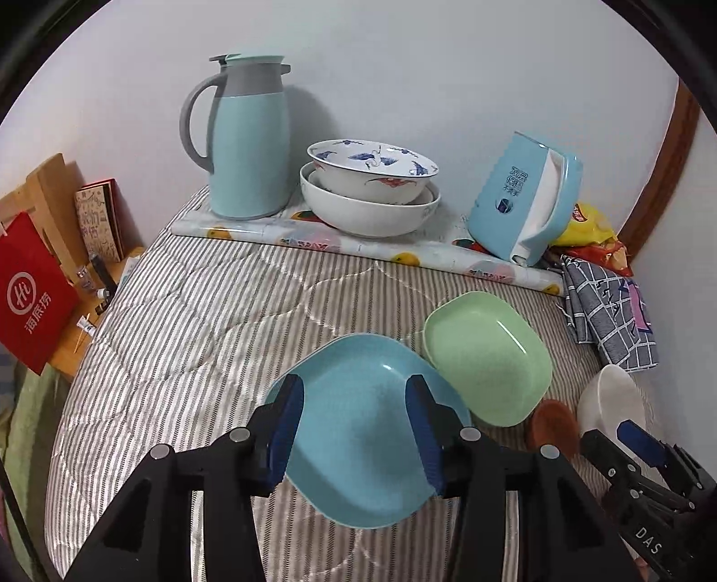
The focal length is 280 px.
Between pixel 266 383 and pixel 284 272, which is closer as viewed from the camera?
pixel 266 383

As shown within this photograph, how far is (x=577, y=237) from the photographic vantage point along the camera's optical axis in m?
0.39

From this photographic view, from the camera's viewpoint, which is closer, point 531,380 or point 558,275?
point 531,380

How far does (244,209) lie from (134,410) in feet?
0.95

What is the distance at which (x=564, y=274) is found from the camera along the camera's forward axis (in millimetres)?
349

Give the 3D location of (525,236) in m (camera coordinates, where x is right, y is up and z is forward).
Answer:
(0.237, 0.081, 0.340)

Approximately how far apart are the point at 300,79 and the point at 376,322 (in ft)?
1.27

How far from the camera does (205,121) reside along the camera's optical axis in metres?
0.37

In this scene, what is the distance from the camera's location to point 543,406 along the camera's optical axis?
0.21 metres

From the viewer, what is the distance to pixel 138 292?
0.857 ft

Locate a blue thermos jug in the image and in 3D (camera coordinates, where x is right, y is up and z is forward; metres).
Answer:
(248, 138), at (-0.136, 0.195, 0.293)

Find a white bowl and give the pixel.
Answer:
(608,400)

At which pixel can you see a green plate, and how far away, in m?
(488,357), 0.276 m

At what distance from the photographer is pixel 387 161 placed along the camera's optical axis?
0.41 meters

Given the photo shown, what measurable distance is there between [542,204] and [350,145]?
300mm

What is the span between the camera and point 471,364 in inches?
10.51

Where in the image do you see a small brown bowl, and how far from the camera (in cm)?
[551,427], 21.0 cm

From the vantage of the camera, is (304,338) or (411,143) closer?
(304,338)

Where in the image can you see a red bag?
(29, 291)

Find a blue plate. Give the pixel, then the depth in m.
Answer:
[359, 449], 0.191 m

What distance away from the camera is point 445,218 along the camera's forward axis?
0.46 m

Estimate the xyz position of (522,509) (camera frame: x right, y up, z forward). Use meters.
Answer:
(0.049, -0.062, 0.051)

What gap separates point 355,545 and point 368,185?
34.5 cm
